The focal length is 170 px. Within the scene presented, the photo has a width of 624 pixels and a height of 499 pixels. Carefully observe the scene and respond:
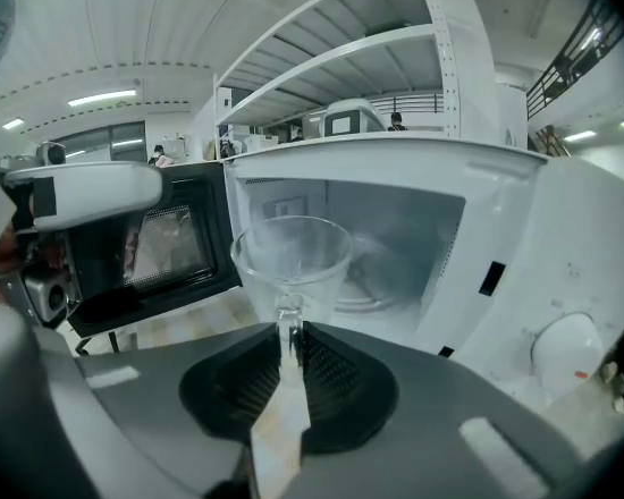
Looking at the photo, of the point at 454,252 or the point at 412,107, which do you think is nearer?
the point at 454,252

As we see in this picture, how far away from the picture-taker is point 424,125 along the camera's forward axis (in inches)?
151.22

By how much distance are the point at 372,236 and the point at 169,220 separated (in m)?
0.415

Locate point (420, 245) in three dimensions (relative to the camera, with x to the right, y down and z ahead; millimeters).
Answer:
(226, -6, 330)

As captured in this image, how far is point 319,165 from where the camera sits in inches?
5.37

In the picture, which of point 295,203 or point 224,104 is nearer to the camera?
point 295,203

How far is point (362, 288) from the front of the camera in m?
0.280

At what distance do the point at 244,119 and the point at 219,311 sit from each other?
1815 mm

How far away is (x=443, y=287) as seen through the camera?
10.6 centimetres

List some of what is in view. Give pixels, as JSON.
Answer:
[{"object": "clear glass cup", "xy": [292, 256]}]

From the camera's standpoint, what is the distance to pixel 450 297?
0.102 m

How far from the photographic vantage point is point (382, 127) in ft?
2.546

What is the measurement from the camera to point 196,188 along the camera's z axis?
0.218m

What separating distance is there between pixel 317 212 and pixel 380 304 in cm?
28.3

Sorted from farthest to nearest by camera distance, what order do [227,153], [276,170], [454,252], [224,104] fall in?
[224,104]
[227,153]
[276,170]
[454,252]

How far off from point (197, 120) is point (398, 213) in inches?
217.01

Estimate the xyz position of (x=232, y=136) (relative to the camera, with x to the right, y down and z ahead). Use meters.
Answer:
(-2.302, -3.292, 4.096)

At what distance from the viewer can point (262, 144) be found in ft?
4.986
